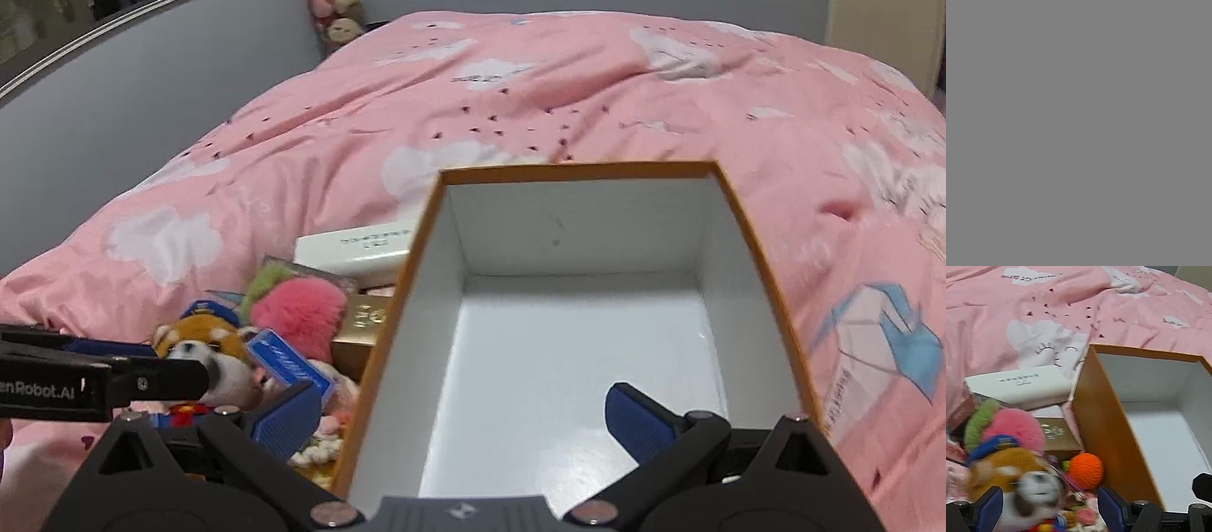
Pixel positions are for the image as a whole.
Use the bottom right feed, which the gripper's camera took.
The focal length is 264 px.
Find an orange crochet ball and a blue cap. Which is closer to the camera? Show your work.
Orange crochet ball: at (1086, 469), depth ≈ 29.2 cm
Blue cap: at (994, 447), depth ≈ 19.5 cm
Comparison: 19.5 < 29.2
Answer: blue cap
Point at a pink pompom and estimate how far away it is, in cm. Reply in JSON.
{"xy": [1015, 426], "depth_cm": 27.5}
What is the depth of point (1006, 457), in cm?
18.0
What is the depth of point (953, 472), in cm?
21.7
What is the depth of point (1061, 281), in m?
0.64
